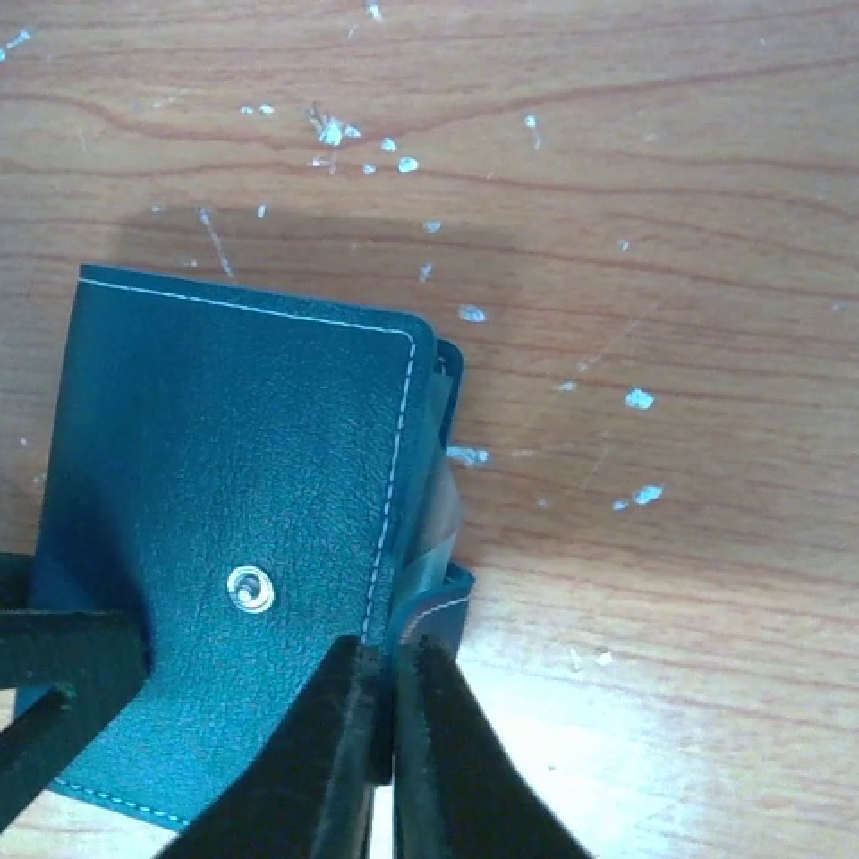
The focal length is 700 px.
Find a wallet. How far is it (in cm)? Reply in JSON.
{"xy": [251, 493], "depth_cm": 12.3}
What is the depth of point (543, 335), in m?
0.132
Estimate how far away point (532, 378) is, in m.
0.133
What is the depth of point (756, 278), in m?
0.124
